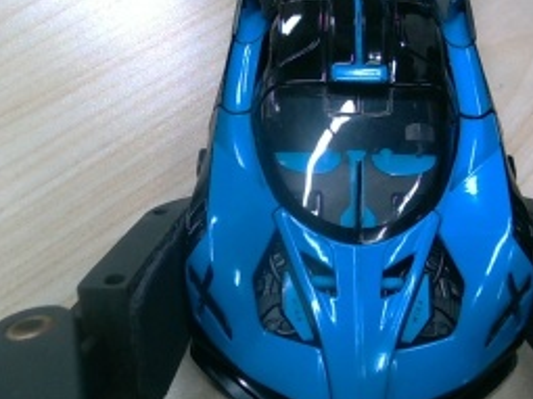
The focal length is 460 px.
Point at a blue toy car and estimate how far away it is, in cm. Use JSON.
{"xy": [360, 266], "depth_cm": 7.7}
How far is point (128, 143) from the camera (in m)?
0.129
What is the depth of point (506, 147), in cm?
12.9
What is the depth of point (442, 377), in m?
0.072
